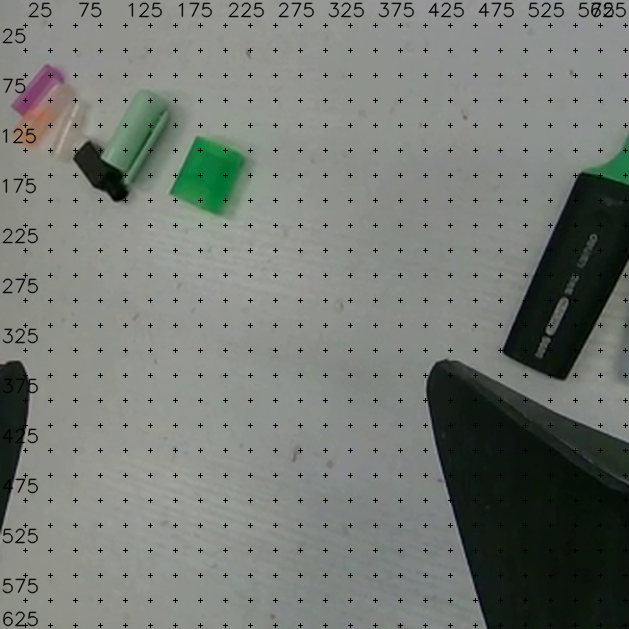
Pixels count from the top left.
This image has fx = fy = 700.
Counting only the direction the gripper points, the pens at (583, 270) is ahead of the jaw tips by 7 cm.
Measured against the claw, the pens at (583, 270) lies right.
